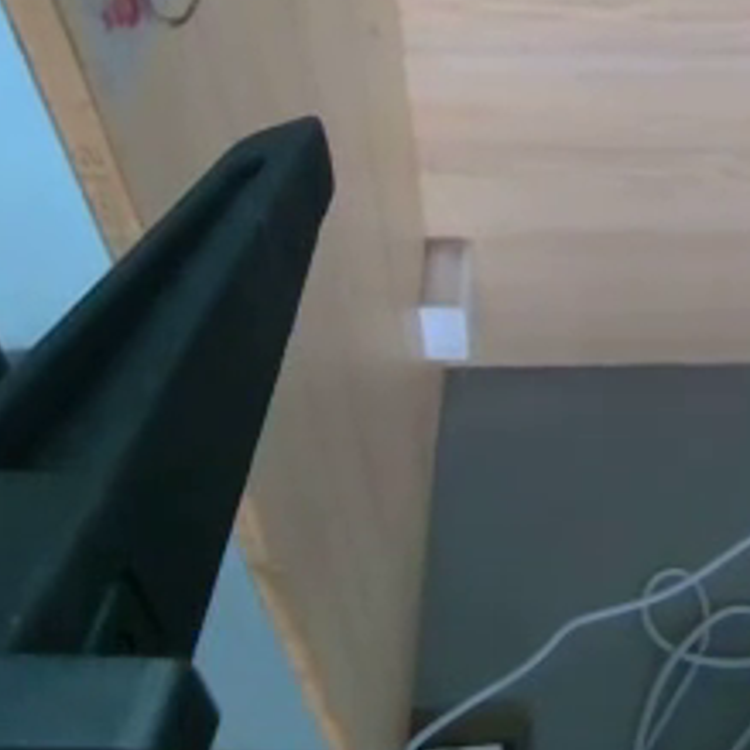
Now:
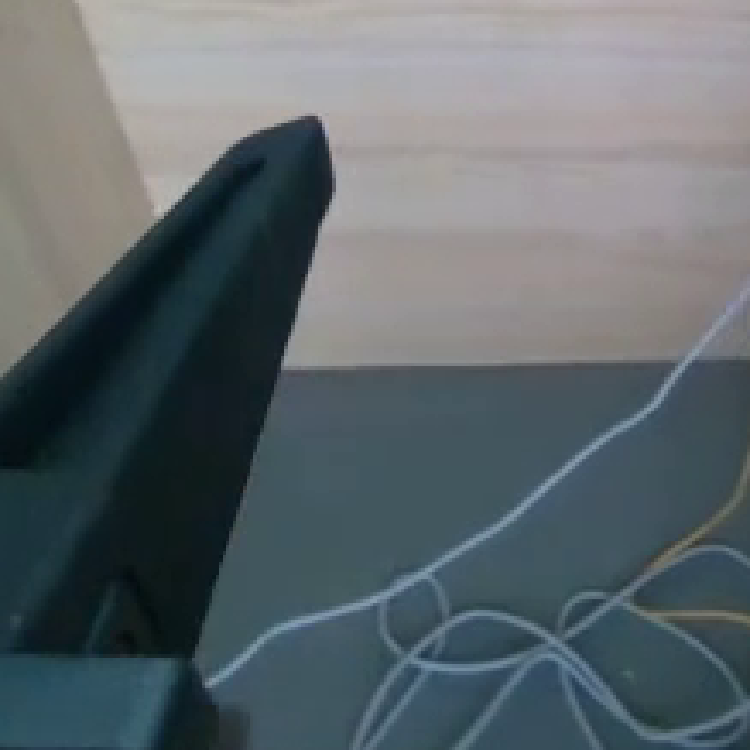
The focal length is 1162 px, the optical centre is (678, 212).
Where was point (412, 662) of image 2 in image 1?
[683, 657]
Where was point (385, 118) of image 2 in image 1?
[668, 120]
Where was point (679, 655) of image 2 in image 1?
out of view
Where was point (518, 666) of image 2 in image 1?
out of view
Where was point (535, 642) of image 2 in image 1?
out of view
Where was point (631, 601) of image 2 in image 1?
out of view
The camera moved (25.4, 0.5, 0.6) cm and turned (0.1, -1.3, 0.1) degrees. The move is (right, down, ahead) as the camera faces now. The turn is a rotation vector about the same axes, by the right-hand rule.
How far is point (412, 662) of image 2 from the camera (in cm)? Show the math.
Same point in image 1: (683, 657)
Lens distortion: small
Without the rotation = (683, 657) rotated by (-0.1, 1.3, -0.1) degrees = (710, 659)
Shift in x = 710 - 412 = 298 px
Pixels from centre = 710 - 678 = 32 px
Depth = (focal length * move right - pixels from centre * move ahead) / shift = (1162 * 25.4 - 32 * 0.6) / 298 = (29514.8 - 19.2) / 298 = 29495.6 / 298 = 99.0 cm
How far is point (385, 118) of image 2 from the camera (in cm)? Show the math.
Same point in image 1: (668, 120)
Lens distortion: small
Without the rotation = (668, 120) rotated by (-0.1, 1.3, -0.1) degrees = (694, 122)
Shift in x = 694 - 385 = 309 px
Pixels from centre = 694 - 678 = 16 px
Depth = (focal length * move right - pixels from centre * move ahead) / shift = (1162 * 25.4 - 16 * 0.6) / 309 = (29514.8 - 9.6) / 309 = 29505.2 / 309 = 95.5 cm
